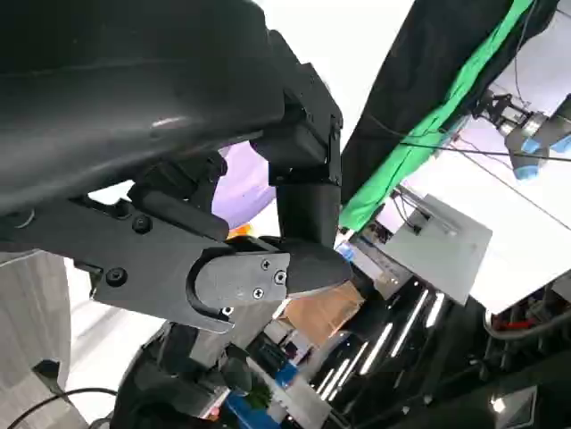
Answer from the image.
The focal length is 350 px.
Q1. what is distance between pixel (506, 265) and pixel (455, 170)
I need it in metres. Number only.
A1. 0.66

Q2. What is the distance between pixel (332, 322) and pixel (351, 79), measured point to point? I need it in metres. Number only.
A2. 1.20

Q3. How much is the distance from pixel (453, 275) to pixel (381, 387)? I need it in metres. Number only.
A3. 4.81

